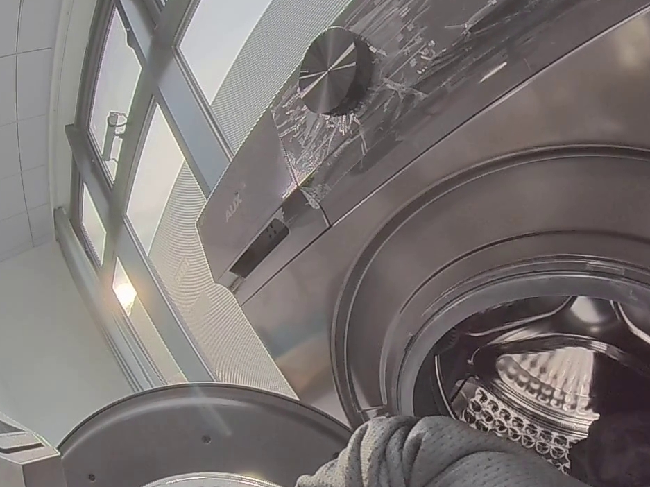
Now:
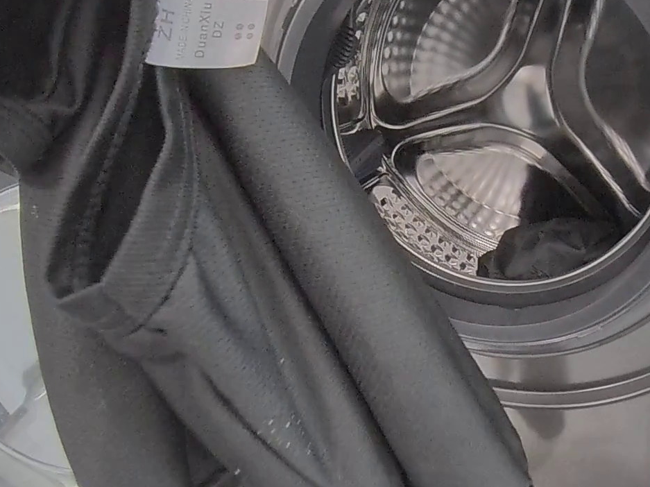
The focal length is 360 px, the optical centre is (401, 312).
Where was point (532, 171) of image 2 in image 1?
[600, 358]
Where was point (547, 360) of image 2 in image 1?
out of view
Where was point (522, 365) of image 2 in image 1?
out of view
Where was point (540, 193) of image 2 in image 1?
[615, 379]
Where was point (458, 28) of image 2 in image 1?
hidden
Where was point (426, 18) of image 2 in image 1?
hidden
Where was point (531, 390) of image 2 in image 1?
out of view
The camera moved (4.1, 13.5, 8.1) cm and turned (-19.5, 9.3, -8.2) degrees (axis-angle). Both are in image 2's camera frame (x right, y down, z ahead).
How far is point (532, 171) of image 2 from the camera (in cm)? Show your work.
Match in image 1: (600, 358)
Lens distortion: too large to triangulate
Depth by eye ~ 47.7 cm
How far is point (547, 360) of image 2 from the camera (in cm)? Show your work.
Match in image 1: out of view, so can't triangulate
Depth by eye ~ 29.8 cm
